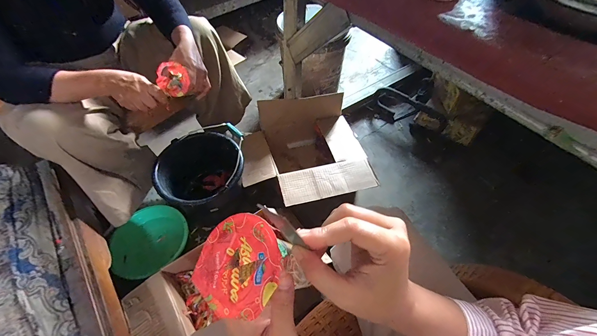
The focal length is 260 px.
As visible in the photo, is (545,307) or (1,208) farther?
(1,208)

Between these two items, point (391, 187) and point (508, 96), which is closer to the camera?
point (508, 96)

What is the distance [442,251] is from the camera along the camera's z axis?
860mm

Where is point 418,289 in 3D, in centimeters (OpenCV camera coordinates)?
(10.8, 11.0, 23.8)

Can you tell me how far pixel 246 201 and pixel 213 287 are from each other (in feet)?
2.630

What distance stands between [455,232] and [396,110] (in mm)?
580

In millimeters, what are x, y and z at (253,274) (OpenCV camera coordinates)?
(-32, 75, 185)

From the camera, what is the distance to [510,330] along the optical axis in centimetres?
24.6

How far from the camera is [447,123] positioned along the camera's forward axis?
1108 mm

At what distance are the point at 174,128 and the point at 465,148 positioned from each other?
1.293m

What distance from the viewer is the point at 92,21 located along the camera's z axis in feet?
2.412

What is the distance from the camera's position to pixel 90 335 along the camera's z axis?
0.481m

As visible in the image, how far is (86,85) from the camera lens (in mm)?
583

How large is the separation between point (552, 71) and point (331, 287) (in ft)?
1.278

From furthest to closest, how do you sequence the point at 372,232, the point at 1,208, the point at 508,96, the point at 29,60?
the point at 29,60, the point at 1,208, the point at 508,96, the point at 372,232

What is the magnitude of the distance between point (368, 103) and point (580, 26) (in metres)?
0.884

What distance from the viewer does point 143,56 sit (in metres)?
0.789

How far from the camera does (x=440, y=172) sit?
1.060 m

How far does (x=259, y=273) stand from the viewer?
0.183m

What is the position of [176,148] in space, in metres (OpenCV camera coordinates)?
(-0.408, -0.065, 0.877)

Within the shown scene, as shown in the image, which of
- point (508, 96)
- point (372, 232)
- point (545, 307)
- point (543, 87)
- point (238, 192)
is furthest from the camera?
point (238, 192)

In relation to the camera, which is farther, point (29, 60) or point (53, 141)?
point (29, 60)

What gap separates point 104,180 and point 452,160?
1.198 meters
